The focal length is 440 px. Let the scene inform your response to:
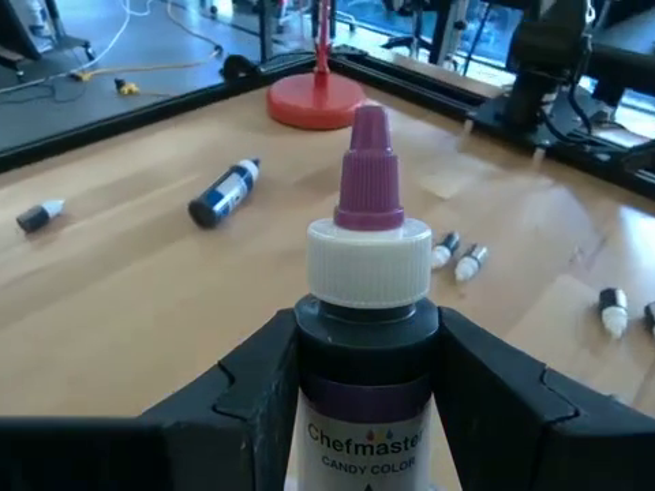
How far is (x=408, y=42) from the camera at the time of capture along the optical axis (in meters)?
3.495

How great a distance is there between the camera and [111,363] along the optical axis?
12.72 inches

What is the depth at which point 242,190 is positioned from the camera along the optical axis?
0.463m

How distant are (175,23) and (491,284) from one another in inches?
173.34

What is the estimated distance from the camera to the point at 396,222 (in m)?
0.093

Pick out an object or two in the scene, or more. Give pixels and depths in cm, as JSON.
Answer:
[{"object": "purple-capped bottle", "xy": [367, 314], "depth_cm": 9.2}]

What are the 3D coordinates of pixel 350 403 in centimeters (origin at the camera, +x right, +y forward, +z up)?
(0.4, 8.9, -3.2)

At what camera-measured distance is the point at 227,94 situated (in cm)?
68.8

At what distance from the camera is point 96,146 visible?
1.815 ft

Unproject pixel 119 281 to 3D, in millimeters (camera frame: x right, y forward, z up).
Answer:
(-186, 385, -32)

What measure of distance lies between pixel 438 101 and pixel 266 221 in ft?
1.249

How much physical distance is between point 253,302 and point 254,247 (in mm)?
70

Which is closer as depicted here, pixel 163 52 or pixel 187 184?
pixel 187 184

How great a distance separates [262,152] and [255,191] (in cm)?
9.0

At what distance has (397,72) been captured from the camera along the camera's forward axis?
77.7 centimetres

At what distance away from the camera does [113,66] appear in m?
3.157

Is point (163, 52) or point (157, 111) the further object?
point (163, 52)

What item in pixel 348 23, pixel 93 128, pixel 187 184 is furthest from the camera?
pixel 348 23
